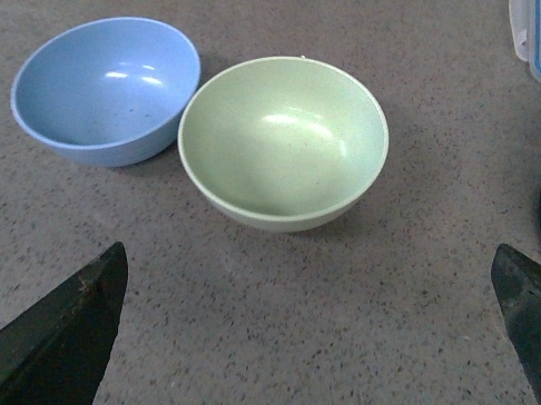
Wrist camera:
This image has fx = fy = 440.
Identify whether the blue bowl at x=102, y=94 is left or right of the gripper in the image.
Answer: left
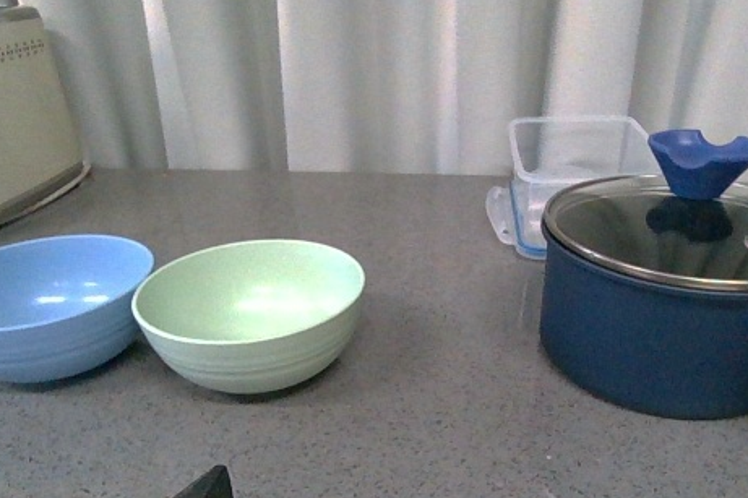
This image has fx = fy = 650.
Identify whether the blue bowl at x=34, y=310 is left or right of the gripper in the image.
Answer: left
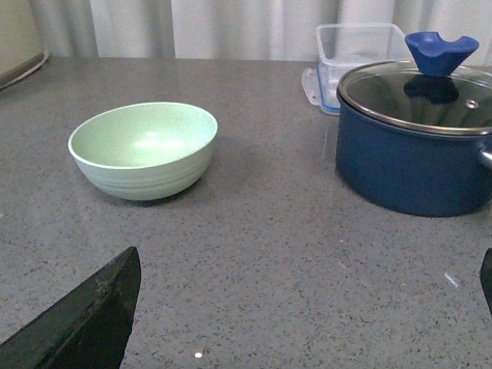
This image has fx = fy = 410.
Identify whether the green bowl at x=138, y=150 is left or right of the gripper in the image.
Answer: left
